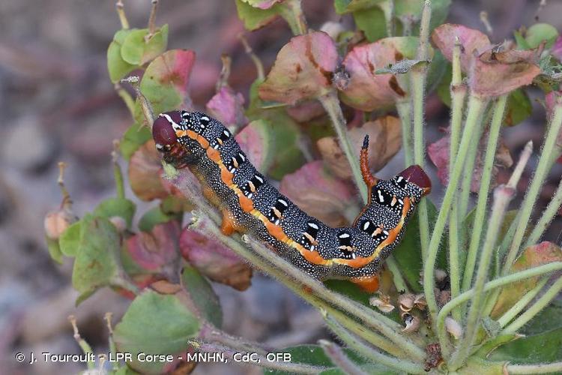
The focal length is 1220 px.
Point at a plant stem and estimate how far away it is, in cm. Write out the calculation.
Pixel: (453, 150)
Edge pixels: (453, 316), (458, 37)
Apparent size = √((458 − 453)² + (316 − 37)²) = 279 px
Physical size ≈ 4.8 cm
Depth = focal length × physical size ÷ apparent size = 1220 × 4.8 ÷ 279 = 21.0 cm
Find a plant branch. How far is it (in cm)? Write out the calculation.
Pixel: (483, 191)
Edge pixels: (465, 289), (503, 95)
Apparent size = √((503 − 465)² + (289 − 95)²) = 198 px
Physical size ≈ 3.4 cm
Depth = focal length × physical size ÷ apparent size = 1220 × 3.4 ÷ 198 = 20.9 cm
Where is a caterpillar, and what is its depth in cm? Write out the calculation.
Pixel: (280, 211)
Edge pixels: (154, 139), (395, 245)
Apparent size = √((395 − 154)² + (245 − 139)²) = 263 px
Physical size ≈ 4.9 cm
Depth = focal length × physical size ÷ apparent size = 1220 × 4.9 ÷ 263 = 22.7 cm
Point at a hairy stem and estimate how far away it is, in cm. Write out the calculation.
Pixel: (446, 208)
Edge pixels: (441, 347), (475, 95)
Apparent size = √((475 − 441)² + (347 − 95)²) = 254 px
Physical size ≈ 4.3 cm
Depth = focal length × physical size ÷ apparent size = 1220 × 4.3 ÷ 254 = 20.7 cm
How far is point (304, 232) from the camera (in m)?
0.228
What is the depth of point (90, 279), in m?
0.241
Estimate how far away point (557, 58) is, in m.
0.230
